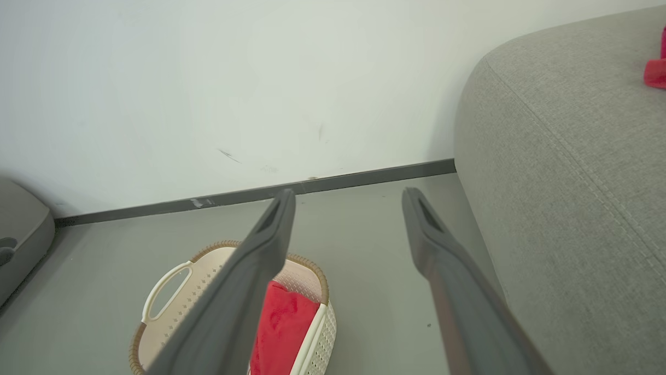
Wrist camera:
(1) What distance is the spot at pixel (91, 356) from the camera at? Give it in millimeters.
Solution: I'd say 578 mm.
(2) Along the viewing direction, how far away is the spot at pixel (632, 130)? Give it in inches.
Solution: Somewhere near 7.7 in.
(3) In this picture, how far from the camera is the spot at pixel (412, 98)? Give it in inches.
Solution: Depth: 21.3 in.
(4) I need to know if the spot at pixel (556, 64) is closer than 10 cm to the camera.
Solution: no
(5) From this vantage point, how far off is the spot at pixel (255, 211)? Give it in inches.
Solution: 30.5 in from the camera.
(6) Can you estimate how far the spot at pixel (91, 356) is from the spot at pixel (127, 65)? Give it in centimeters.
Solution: I'd say 64.2 cm.
